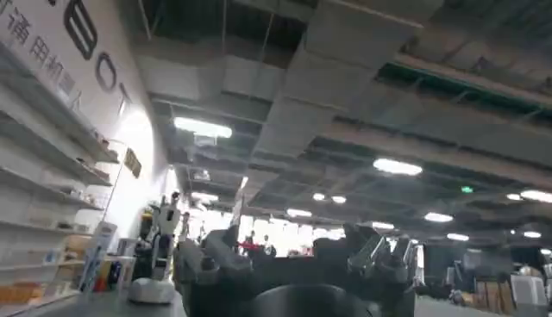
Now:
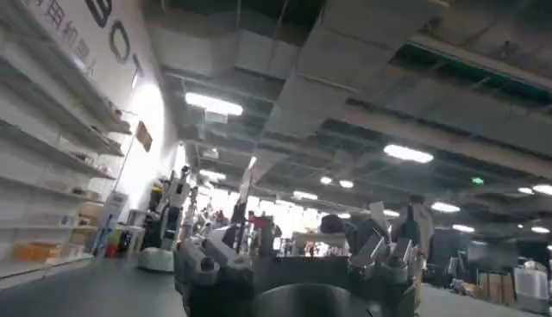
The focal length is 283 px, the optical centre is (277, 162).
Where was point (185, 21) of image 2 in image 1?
[171, 49]
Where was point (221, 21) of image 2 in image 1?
[206, 47]
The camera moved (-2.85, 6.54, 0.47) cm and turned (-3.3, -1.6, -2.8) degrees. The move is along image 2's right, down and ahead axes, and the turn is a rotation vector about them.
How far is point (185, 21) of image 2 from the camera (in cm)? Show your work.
Same point in image 1: (171, 49)
Lens distortion: small
With the camera's turn undone = (171, 49) rotated by (3.3, 1.6, 2.8) degrees = (183, 26)
Disparity in y = 26 - 21 = 5 px, too small to triangulate
Depth ≈ 381.3 cm
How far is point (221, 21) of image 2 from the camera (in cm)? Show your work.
Same point in image 1: (206, 47)
Lens distortion: small
With the camera's turn undone = (206, 47) rotated by (3.3, 1.6, 2.8) degrees = (219, 25)
Disparity in y = 25 - 21 = 4 px, too small to triangulate
Depth ≈ 384.3 cm
